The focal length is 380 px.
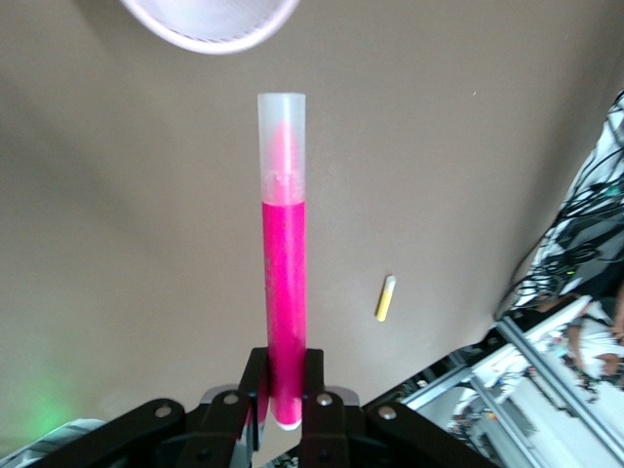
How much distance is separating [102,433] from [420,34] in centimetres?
37.9

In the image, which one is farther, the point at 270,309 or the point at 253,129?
the point at 253,129

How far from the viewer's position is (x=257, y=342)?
59.5cm

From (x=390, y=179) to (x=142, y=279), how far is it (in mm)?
309

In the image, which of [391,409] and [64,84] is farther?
[64,84]

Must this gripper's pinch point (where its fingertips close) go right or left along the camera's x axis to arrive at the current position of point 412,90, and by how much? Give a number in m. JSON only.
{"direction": "right", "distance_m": 0.113}

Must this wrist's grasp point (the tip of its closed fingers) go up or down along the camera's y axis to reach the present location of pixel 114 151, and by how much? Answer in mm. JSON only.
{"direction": "up", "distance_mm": 125}

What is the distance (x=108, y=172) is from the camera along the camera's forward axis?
0.301 m

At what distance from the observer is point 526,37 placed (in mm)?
415

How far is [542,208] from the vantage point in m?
0.766

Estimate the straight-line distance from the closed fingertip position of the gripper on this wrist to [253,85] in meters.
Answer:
0.235

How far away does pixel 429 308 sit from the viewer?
0.852m

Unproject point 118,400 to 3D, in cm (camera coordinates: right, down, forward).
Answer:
(-27.5, 23.1, 52.5)

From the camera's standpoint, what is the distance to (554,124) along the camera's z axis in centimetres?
56.5

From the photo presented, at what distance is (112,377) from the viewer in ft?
1.589

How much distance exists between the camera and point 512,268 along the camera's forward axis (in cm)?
94.1

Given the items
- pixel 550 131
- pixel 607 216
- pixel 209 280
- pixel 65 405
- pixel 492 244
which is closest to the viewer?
pixel 209 280

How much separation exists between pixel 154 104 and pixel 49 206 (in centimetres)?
11.8

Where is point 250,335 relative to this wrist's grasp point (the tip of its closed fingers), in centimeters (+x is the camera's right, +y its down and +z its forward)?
(-8.7, 9.2, 40.8)

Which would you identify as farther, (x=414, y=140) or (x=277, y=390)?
(x=414, y=140)

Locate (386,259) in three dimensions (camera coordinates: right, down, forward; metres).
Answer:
(0.116, 0.039, 0.608)

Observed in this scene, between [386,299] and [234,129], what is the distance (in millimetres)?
465

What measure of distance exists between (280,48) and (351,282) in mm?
390

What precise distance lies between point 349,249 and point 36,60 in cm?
39.7

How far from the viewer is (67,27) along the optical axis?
0.750ft

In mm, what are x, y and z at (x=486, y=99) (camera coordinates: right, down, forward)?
(208, -165, 455)

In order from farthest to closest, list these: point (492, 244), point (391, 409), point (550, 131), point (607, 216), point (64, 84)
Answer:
point (607, 216) > point (492, 244) > point (550, 131) > point (64, 84) > point (391, 409)
